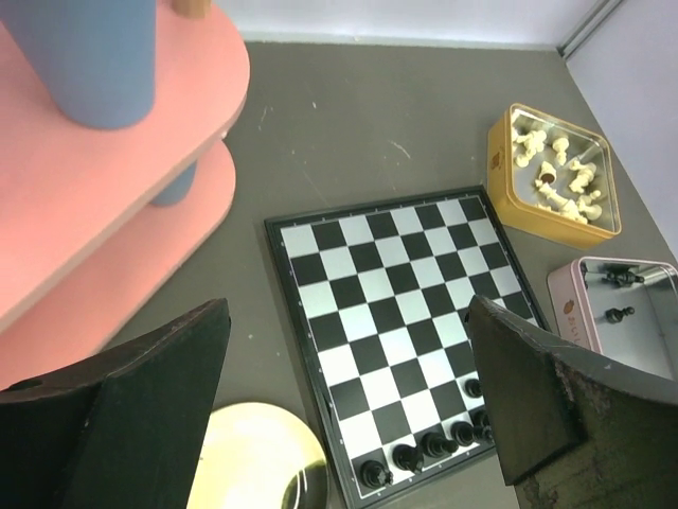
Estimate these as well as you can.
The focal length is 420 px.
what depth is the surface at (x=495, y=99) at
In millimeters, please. 703 mm
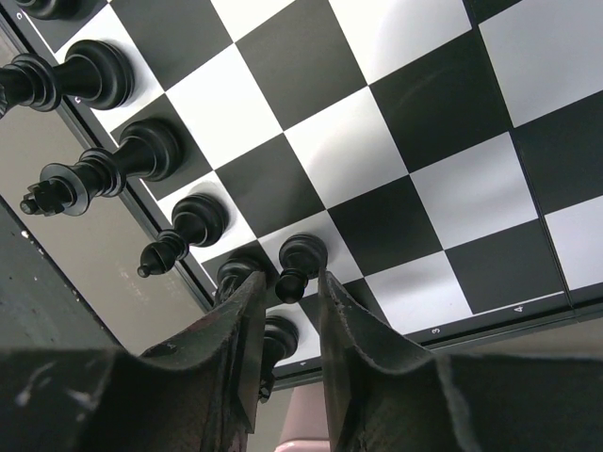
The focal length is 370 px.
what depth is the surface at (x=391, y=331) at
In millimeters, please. 88 mm
